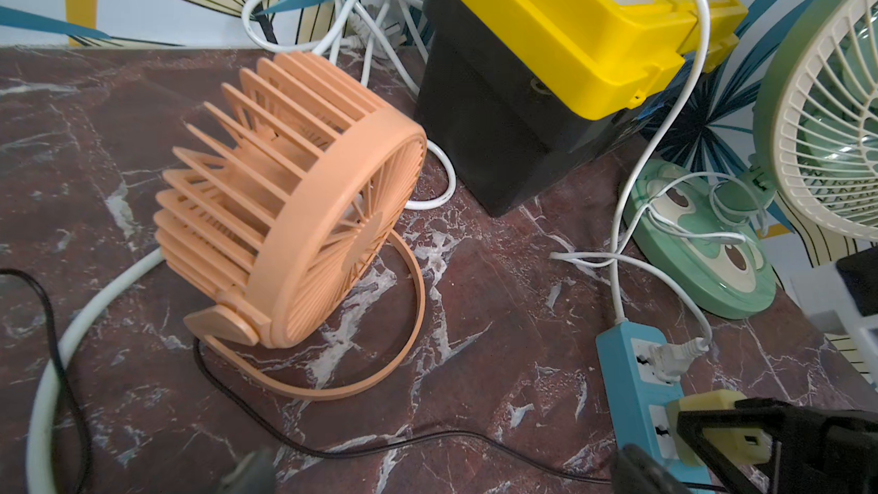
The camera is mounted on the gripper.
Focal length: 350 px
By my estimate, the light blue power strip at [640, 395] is 265 mm from the camera.
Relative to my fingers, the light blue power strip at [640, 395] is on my right.
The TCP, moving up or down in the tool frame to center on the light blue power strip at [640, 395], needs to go 116 mm down.
